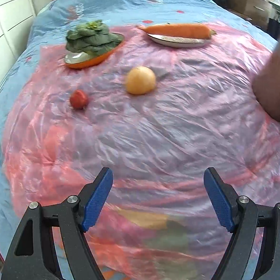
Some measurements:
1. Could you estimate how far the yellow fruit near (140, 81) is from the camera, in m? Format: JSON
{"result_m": 0.225}
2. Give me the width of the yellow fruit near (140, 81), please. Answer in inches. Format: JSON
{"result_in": 2.1}
